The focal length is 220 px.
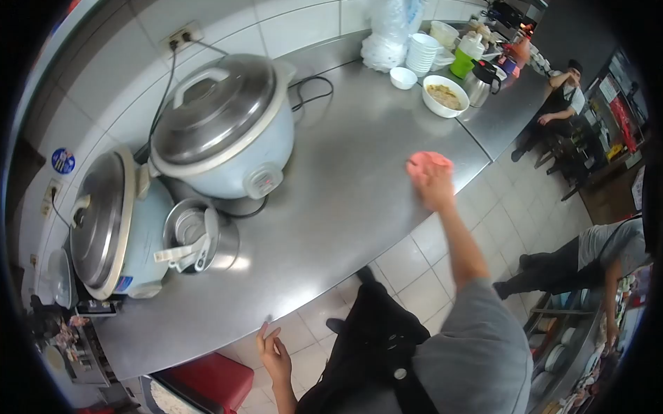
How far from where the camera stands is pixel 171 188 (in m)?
0.551

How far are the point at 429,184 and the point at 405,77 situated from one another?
17.38 inches

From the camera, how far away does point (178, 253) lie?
0.438 meters

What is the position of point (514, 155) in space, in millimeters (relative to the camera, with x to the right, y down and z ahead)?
(1899, -528, 1573)

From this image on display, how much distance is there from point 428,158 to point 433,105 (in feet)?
0.756

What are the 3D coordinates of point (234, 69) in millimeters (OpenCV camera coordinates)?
(-219, -308, 373)

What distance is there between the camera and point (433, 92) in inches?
25.81

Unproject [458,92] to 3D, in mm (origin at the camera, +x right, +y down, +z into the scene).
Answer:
(490, -438, 635)

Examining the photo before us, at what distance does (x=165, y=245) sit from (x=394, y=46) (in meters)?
0.987

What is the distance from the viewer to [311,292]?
1.767 feet

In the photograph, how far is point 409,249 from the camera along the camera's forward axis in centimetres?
140.3

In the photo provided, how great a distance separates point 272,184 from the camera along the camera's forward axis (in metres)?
0.529

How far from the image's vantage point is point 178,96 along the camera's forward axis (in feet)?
1.077

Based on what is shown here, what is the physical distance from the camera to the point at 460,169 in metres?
0.715

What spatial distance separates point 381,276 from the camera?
1.285m
